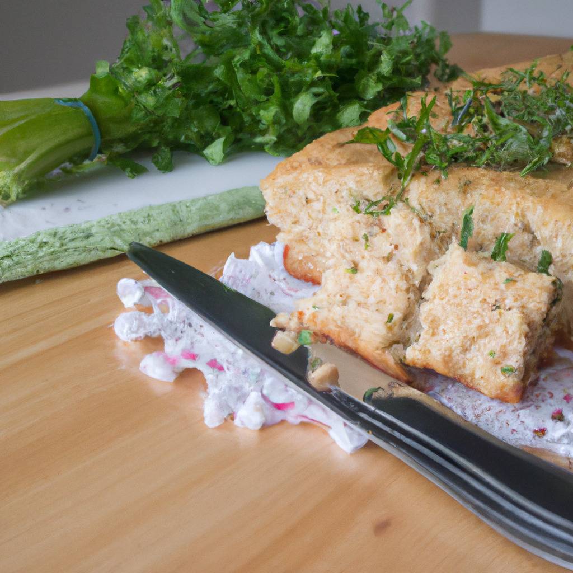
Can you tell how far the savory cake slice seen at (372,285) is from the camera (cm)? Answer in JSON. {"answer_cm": 35.0}
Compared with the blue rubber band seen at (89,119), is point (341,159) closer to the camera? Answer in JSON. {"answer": true}
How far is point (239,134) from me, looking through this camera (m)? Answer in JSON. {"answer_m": 0.525}
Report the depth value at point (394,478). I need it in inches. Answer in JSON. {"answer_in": 12.1}
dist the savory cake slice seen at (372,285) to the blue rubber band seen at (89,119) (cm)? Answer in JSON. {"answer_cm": 22.1}
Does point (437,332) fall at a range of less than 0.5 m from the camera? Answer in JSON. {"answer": true}
